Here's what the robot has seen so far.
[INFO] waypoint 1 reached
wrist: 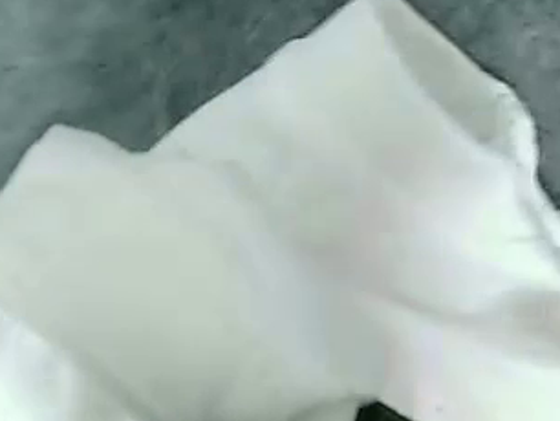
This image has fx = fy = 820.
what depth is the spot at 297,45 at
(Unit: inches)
6.7
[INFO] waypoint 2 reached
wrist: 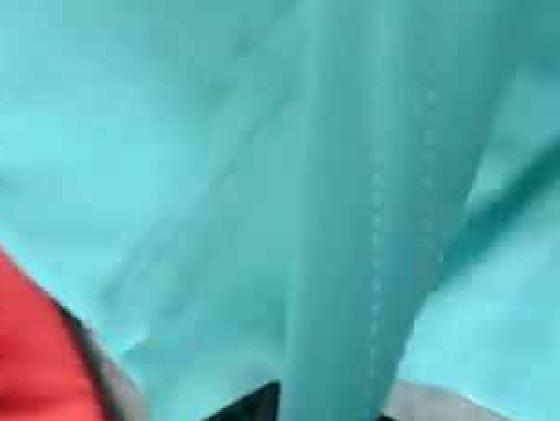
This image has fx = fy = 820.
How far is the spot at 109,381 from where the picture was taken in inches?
9.6
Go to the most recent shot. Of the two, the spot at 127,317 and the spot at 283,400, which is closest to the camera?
spot at 283,400
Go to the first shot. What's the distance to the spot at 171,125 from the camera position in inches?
7.9
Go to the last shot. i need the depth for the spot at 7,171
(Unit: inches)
8.7
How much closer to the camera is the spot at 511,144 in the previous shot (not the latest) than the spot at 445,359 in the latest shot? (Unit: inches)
1.3
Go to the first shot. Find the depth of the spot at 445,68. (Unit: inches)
7.1
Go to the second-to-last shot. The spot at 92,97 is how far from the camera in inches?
7.9
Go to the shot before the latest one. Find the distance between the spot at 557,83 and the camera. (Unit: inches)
7.4
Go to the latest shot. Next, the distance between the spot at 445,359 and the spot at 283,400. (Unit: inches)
3.4
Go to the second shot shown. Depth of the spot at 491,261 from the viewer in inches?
7.7
